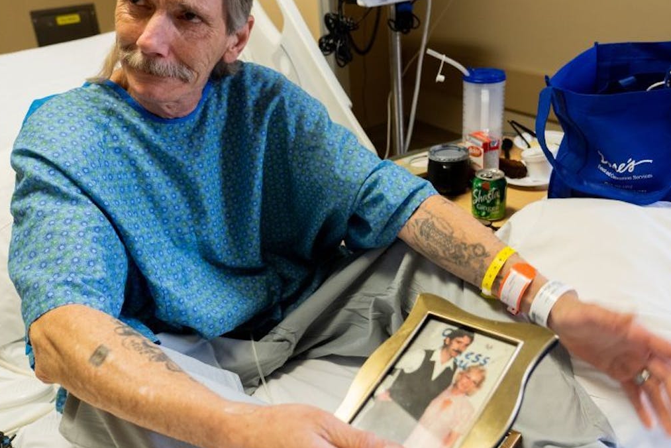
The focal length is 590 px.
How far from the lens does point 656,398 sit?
79 centimetres

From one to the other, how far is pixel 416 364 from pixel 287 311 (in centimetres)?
46

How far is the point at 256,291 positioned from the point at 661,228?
2.40ft

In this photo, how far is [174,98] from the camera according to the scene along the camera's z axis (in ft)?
3.34

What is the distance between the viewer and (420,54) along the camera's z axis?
2285mm

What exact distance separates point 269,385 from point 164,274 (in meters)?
0.28

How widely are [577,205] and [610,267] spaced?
0.63 ft

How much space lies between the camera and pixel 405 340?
2.81 feet

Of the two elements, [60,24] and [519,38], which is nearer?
[60,24]

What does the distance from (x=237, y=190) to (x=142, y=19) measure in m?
0.35

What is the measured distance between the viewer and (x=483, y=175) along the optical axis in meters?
1.36

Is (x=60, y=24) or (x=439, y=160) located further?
(x=60, y=24)

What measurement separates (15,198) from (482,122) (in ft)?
4.18

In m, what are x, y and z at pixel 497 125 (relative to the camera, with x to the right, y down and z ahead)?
(0.48, -0.29, 1.75)

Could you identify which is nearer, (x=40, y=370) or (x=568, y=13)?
(x=40, y=370)

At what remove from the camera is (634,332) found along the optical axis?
81cm

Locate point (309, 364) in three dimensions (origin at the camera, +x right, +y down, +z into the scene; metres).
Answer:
(-0.05, 0.27, 1.14)

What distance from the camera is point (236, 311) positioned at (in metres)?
1.11

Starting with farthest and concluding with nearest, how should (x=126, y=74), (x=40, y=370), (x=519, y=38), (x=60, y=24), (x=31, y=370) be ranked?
(x=519, y=38) → (x=60, y=24) → (x=31, y=370) → (x=126, y=74) → (x=40, y=370)

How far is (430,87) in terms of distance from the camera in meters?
3.47

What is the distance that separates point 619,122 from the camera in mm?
1167

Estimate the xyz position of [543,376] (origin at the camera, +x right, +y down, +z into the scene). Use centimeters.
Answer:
(30, 22, 86)

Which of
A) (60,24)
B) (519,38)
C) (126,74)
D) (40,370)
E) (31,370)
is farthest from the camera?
(519,38)
